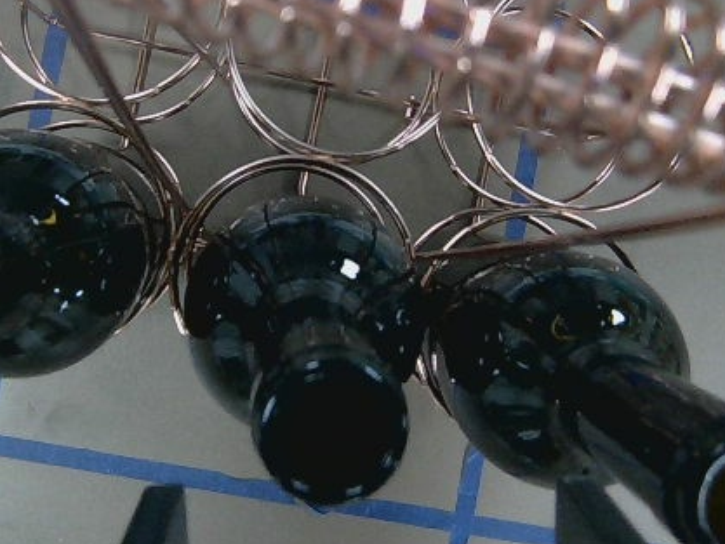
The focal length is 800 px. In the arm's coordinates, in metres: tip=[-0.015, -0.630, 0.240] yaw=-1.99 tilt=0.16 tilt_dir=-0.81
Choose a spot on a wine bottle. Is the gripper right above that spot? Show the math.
Wine bottle: pixel (301, 296)
Where the gripper would land: (306, 366)
Offset right in the image ≈ -0.011 m
Offset up in the image ≈ 0.041 m
Image right, in the arm's axes = (cos(yaw), sin(yaw)) = (cos(-1.99), sin(-1.99)) = (-0.407, -0.913)
Image up, in the arm's axes = (-sin(yaw), cos(yaw)) = (0.913, -0.407)
Move = offset right * image right + offset up * image up = -0.011 * (-0.407, -0.913) + 0.041 * (0.913, -0.407) = (0.042, -0.007) m
New position = tip + move = (-0.015, -0.630) + (0.042, -0.007) = (0.027, -0.637) m
Distance to move = sqrt(0.042^2 + (-0.007)^2) = 0.043 m
Lined up (within 0.02 m)? 0.043 >= 0.02, so no
